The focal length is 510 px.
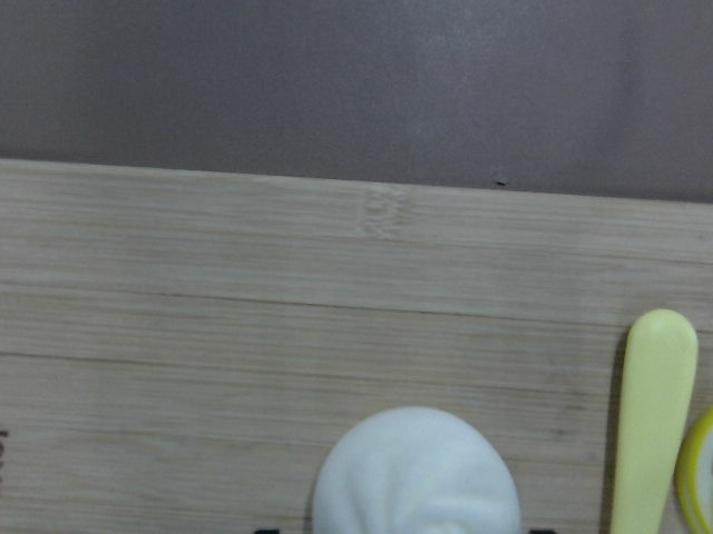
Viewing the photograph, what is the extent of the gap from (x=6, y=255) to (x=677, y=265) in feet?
0.720

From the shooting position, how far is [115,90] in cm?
18.6

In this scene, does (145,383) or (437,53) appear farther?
(437,53)

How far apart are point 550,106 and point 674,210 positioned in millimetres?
56

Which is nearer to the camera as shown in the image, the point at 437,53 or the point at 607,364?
the point at 607,364

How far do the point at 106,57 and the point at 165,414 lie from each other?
0.129 metres

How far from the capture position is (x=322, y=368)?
0.166 metres

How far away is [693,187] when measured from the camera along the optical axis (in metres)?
0.186

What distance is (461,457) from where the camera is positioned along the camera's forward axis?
5.46 inches

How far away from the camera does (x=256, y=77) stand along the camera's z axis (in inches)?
7.36

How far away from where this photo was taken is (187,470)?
0.540 feet

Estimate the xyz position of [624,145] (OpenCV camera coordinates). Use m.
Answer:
(0.097, -0.044, 0.187)

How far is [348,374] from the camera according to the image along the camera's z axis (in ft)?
0.546

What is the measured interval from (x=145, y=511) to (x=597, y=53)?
0.728 feet

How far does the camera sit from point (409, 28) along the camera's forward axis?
0.189 m

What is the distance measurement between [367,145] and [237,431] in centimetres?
10.7

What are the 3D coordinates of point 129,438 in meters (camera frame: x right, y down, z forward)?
(-0.073, 0.056, 0.165)

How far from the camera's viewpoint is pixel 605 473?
16.5 cm

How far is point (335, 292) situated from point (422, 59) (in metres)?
0.092

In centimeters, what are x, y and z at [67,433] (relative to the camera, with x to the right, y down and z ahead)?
(-9.3, 5.4, 16.5)
